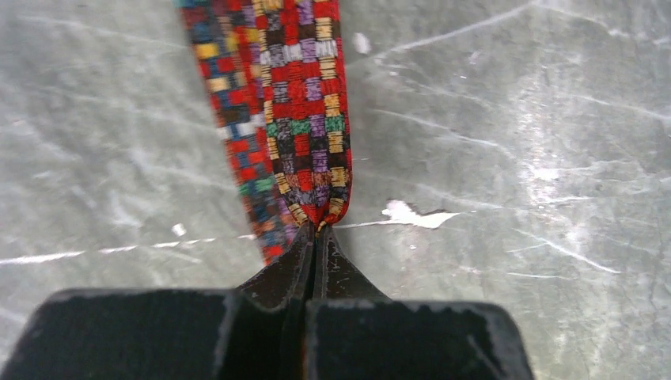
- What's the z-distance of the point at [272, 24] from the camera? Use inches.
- The camera is 5.3 inches from the point at [272, 24].
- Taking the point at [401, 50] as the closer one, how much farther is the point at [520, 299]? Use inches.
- It's 1.3 inches farther away.
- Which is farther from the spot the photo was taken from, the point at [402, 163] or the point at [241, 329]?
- That would be the point at [402, 163].
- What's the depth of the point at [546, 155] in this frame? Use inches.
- About 5.8 inches.
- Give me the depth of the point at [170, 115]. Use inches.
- Looks like 6.8 inches.
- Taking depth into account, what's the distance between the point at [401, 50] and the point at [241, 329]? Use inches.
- ~5.3 inches
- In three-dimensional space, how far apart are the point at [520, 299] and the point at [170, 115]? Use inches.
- Approximately 8.0 inches.
